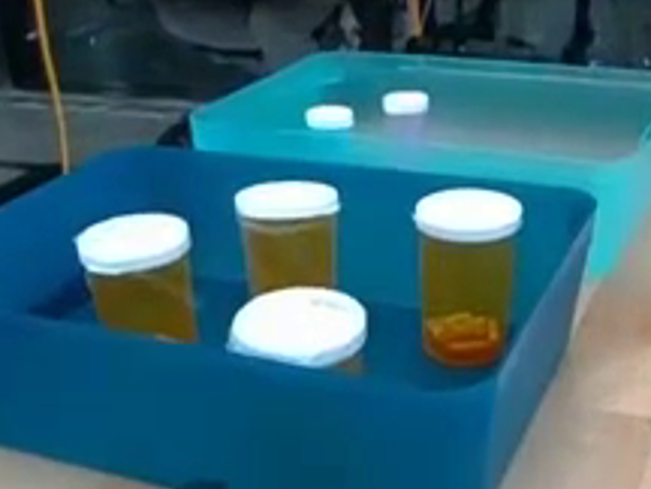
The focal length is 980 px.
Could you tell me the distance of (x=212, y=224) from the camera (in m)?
0.518

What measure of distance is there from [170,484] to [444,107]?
40.9 cm

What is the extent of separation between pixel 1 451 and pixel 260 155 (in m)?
0.226

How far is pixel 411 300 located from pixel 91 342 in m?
0.194

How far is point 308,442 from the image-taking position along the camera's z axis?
313 mm

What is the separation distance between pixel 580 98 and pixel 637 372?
276 mm

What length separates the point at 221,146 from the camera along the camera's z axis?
562mm

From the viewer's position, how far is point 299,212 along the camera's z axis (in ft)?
1.376

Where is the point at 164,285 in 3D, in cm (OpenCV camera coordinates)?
(-6.5, 1.7, 39.6)

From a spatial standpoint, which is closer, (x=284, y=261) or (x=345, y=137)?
(x=284, y=261)

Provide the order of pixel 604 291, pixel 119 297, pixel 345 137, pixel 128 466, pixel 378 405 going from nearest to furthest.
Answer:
pixel 378 405
pixel 128 466
pixel 119 297
pixel 604 291
pixel 345 137

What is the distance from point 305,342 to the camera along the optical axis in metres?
0.318

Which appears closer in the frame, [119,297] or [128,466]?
[128,466]

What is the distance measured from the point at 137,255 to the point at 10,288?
0.330ft

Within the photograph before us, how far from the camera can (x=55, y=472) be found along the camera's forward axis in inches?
14.61

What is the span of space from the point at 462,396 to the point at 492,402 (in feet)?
0.044

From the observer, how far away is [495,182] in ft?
1.493

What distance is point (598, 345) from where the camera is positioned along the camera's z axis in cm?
44.3

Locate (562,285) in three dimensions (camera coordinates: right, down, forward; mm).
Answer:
(91, 16, 373)

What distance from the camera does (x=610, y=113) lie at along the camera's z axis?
640 millimetres

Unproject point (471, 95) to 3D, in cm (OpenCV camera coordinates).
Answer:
(10.0, -10.0, 68.1)

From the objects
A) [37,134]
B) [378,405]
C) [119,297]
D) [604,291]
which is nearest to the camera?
[378,405]

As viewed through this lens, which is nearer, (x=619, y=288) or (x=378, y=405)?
(x=378, y=405)
